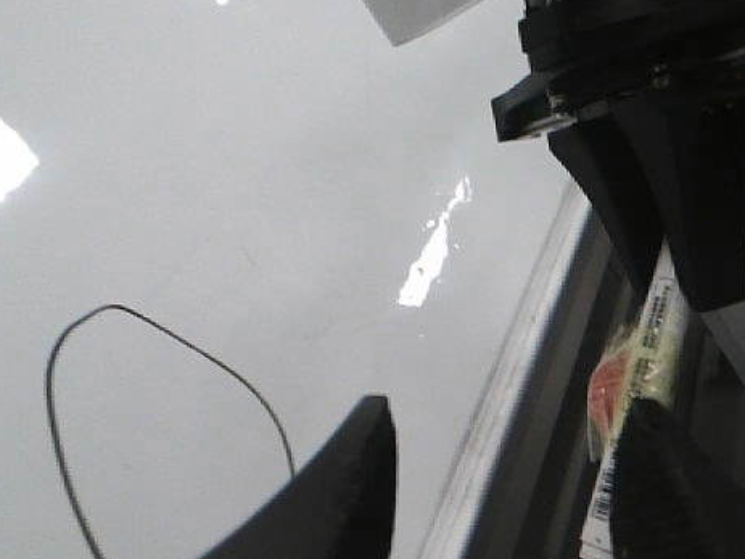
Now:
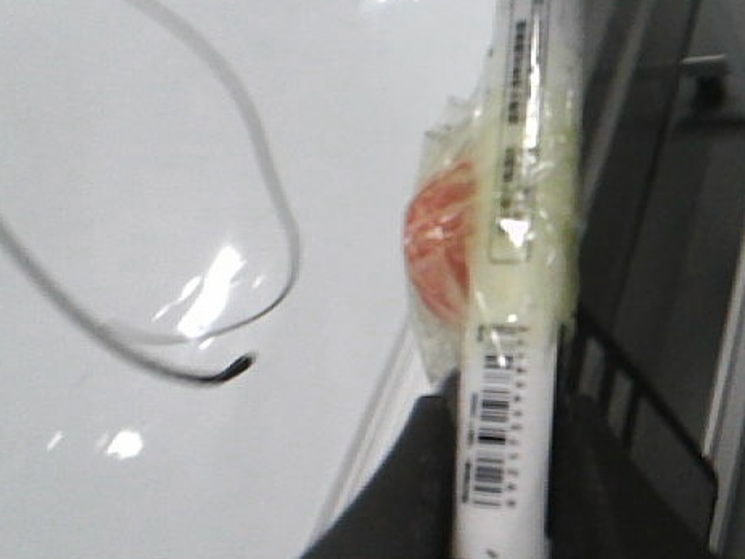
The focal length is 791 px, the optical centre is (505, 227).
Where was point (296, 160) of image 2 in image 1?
hidden
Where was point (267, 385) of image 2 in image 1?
out of view
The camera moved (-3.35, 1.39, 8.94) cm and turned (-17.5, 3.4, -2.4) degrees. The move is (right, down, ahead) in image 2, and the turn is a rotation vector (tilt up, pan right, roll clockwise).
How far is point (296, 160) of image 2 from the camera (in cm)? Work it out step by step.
Match in image 1: hidden, so can't triangulate
Depth ≈ 24.6 cm
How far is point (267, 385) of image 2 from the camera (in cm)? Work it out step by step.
Match in image 1: out of view, so can't triangulate
Depth ≈ 22.3 cm
